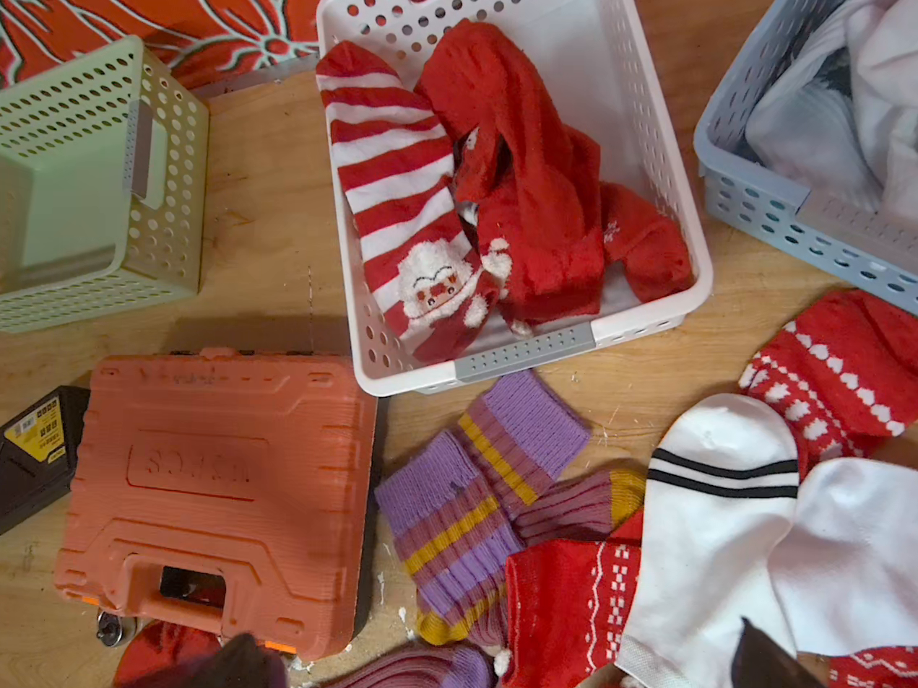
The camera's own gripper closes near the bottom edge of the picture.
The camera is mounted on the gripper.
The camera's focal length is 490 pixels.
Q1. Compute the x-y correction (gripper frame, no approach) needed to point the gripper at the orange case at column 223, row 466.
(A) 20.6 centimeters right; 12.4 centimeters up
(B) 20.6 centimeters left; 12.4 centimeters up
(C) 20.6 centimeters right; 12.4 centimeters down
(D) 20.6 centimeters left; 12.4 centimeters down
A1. (D) 20.6 centimeters left; 12.4 centimeters down

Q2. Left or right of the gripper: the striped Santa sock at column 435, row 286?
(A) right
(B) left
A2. (B) left

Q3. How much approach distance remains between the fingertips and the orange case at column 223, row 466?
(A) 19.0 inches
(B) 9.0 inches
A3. (B) 9.0 inches

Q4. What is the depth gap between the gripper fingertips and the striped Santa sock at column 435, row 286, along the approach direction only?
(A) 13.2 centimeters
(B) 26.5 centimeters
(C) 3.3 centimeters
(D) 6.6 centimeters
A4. (B) 26.5 centimeters

